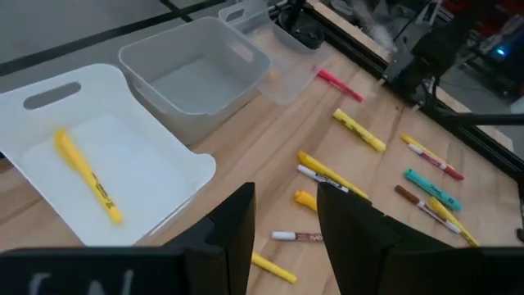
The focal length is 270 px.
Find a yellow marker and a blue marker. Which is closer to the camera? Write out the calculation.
Yellow marker: at (75, 160), depth ≈ 30.5 cm
Blue marker: at (422, 183), depth ≈ 50.1 cm
Comparison: 30.5 < 50.1
Closer to the camera: yellow marker
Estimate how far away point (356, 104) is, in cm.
58.7
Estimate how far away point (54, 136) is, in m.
0.316
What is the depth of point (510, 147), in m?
0.704
